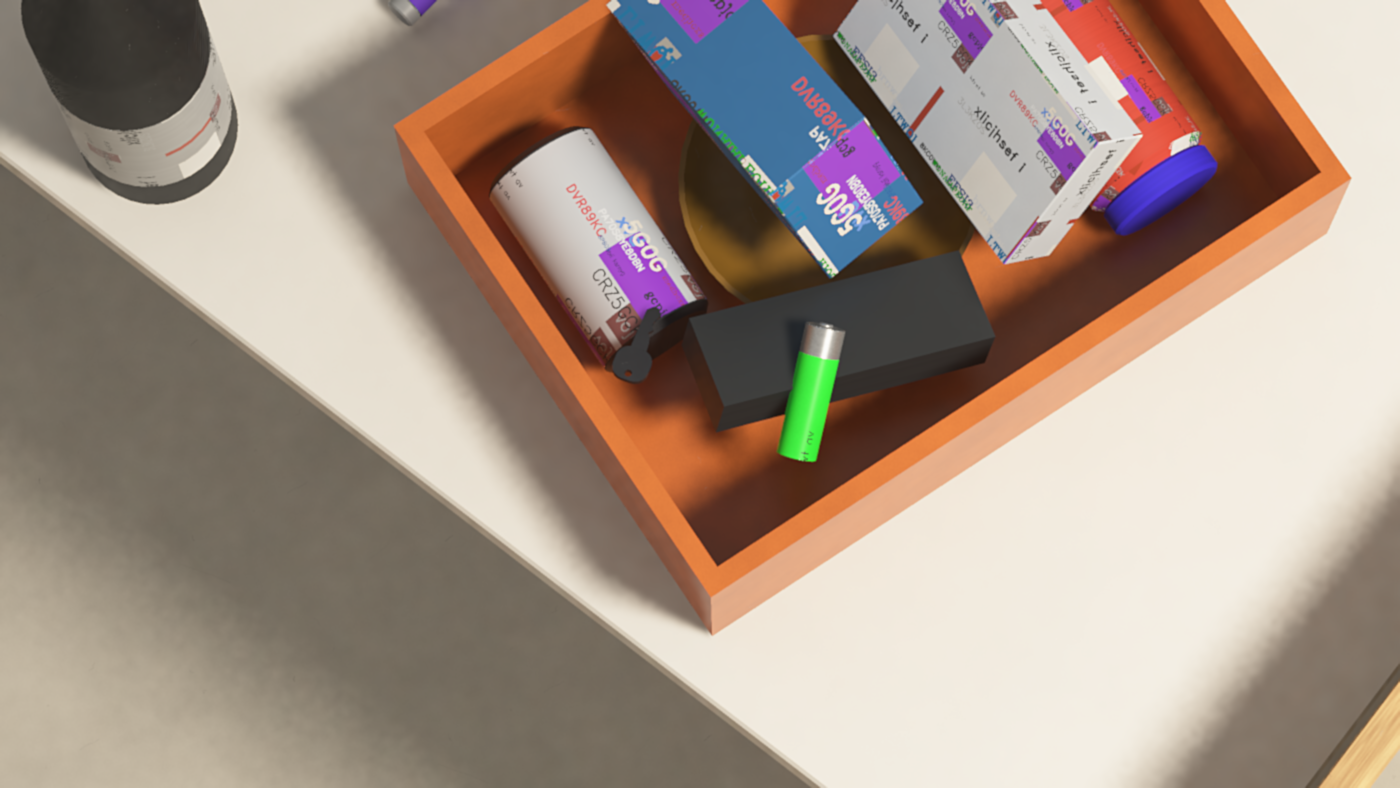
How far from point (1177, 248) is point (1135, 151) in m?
0.084

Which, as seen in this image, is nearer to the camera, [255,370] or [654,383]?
[654,383]

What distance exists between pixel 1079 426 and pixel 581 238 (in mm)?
289

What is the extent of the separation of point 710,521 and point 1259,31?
40.6 centimetres

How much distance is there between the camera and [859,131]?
2704 millimetres

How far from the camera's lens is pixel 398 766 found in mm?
3527

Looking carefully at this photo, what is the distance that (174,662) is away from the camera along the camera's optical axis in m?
3.543

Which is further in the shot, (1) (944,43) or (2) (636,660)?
(2) (636,660)

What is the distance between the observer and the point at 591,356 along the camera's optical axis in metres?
2.862

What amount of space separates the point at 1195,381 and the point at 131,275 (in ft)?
3.247

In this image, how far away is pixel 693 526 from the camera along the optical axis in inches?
111.87

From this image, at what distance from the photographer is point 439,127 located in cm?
277.9

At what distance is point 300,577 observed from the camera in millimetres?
3555

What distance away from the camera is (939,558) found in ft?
9.318

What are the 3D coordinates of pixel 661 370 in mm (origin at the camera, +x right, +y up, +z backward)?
(-21, 13, -2860)

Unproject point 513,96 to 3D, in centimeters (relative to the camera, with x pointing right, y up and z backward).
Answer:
(-9.9, 15.8, -281.3)

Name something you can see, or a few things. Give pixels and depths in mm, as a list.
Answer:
- key [637, 352]: 2785 mm
- box [994, 110]: 2770 mm
